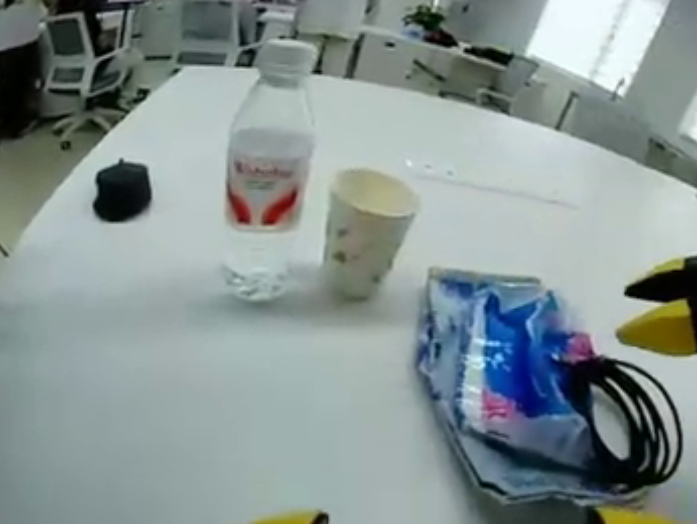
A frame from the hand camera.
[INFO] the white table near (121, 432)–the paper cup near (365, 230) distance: 20 cm
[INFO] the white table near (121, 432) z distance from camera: 21 cm
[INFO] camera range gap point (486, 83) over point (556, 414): 316 cm
